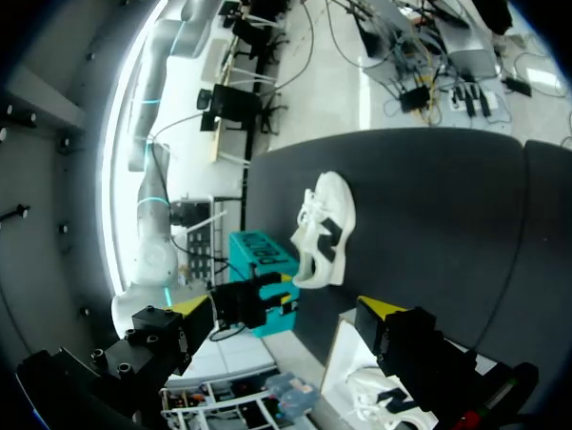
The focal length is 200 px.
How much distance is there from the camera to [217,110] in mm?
2023

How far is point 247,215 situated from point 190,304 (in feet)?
3.556

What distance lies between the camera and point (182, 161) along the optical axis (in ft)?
9.251

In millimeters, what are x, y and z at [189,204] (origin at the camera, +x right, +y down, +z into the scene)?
(-1392, -163, 2684)

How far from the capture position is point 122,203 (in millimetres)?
2460

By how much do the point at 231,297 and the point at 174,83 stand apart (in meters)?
3.670

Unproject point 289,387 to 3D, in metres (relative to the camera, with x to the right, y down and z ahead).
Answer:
(0.047, 2.128, 1.814)

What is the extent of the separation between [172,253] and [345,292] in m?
0.414

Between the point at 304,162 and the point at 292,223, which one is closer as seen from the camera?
the point at 304,162

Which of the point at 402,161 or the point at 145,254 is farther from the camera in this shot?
the point at 402,161

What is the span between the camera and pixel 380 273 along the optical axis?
0.382 meters

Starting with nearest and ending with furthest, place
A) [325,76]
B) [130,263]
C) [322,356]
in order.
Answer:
[322,356]
[325,76]
[130,263]

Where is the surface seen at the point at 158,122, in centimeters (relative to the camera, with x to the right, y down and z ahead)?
(-204.6, -151.7, 252.1)

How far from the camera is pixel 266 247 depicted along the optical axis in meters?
0.773

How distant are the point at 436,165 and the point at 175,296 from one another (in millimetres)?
510

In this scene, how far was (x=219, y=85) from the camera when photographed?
189.5 centimetres

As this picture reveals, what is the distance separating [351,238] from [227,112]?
7.356 ft

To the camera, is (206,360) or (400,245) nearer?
(400,245)

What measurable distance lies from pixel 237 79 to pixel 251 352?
15.333 feet

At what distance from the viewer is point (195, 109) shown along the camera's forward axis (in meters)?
2.780

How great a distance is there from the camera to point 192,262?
9.365ft

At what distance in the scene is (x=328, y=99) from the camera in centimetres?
159.7

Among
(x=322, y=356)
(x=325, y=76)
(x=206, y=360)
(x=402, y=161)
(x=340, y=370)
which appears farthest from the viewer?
(x=206, y=360)
